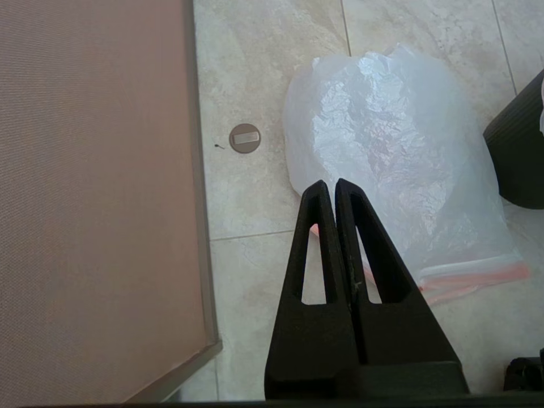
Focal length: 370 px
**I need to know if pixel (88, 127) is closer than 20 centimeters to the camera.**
No.

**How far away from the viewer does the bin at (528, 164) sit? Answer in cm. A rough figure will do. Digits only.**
53

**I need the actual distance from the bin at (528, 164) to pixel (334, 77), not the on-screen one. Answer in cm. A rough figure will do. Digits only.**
32

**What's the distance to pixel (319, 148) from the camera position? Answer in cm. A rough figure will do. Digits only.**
53

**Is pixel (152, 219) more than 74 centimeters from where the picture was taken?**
No.

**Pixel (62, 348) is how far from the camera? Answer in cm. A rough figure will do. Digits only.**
28

